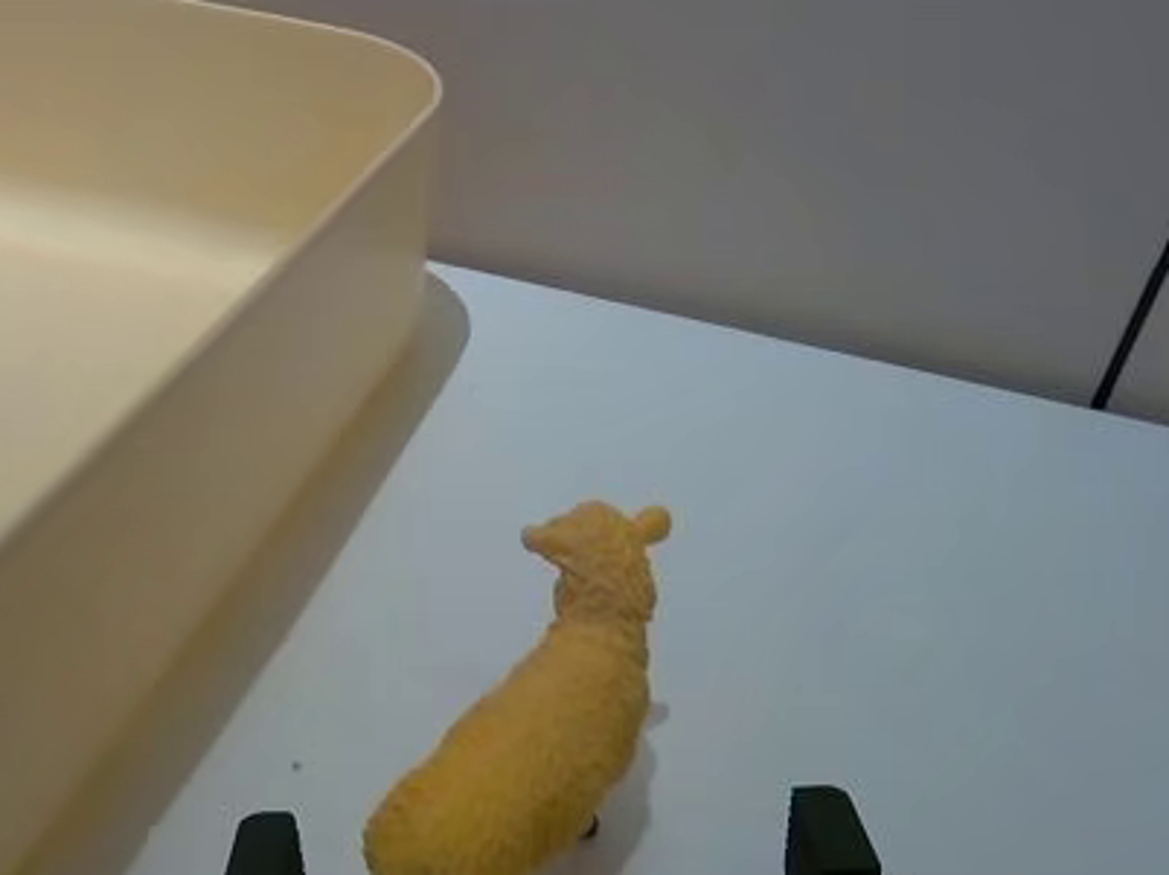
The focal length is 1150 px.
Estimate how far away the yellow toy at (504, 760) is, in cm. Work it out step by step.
True size ≈ 2.8 cm
Edge pixels: (449, 730), (597, 811)
Size in the image = √((597 - 449)² + (811 - 730)²) = 169 px
Distance = focal length × true size / size in the image = 1150 × 2.8 / 169 = 19.1 cm
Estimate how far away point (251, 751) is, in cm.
24.2
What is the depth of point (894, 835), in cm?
24.2
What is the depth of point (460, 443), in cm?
33.3
